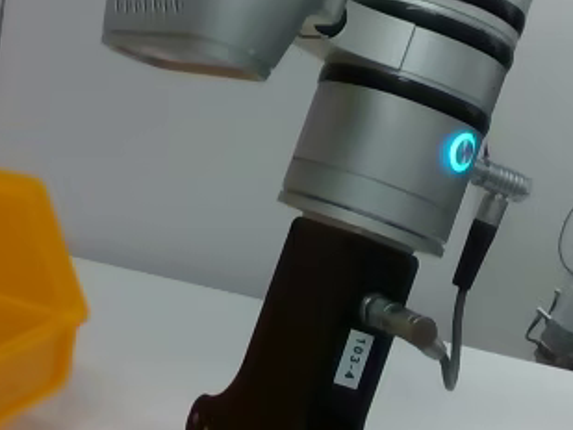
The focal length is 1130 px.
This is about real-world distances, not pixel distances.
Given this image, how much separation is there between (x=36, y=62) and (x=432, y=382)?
41.8cm

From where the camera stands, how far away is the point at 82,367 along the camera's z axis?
0.663 meters

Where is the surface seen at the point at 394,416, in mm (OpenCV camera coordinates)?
(62, 117, 671)

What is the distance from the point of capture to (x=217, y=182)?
917 mm

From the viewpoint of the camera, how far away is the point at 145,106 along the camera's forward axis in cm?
91.3

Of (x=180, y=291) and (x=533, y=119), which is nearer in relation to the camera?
(x=180, y=291)

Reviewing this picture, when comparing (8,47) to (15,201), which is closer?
(15,201)

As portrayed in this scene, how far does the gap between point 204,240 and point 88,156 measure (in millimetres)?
119

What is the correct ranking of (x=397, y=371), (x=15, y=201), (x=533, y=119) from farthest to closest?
(x=533, y=119)
(x=397, y=371)
(x=15, y=201)

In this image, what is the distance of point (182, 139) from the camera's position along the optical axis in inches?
35.99

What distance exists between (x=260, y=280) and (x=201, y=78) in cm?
17.3

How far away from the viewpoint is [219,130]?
0.908 meters

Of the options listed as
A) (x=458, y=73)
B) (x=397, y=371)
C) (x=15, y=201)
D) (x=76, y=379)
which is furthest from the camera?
(x=397, y=371)

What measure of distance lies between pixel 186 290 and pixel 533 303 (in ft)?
5.316

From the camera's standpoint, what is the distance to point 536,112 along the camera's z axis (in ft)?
7.594

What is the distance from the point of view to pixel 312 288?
1.262 feet

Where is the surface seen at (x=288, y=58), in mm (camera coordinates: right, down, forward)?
(2, -124, 890)

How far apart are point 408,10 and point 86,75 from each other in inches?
22.56

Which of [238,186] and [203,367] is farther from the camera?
[238,186]

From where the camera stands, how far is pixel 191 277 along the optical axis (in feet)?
3.071

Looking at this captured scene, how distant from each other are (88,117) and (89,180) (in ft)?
0.174

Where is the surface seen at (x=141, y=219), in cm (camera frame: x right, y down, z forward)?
(-12.0, 0.4, 93.1)

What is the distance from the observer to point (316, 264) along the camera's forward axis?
38.6cm
